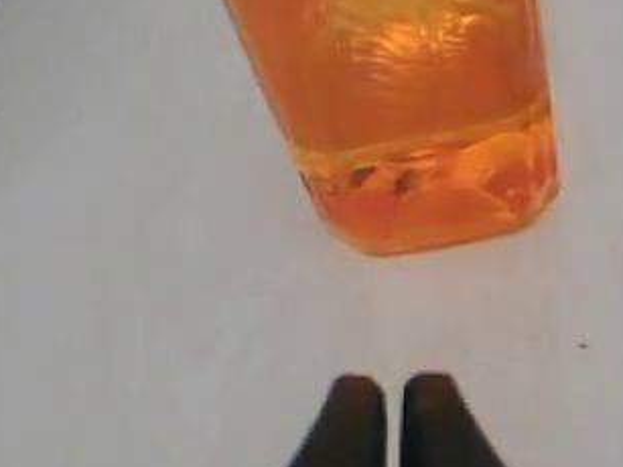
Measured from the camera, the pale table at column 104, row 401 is 28.5 centimeters away.
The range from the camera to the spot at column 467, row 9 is 22.1 centimeters.
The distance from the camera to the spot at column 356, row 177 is 26.1 centimeters.
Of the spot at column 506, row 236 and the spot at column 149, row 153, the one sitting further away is the spot at column 149, row 153.
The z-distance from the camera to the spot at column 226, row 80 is 34.8 centimeters.
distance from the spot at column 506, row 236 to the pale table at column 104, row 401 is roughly 12.0 centimeters
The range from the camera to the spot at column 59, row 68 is 37.7 centimeters.
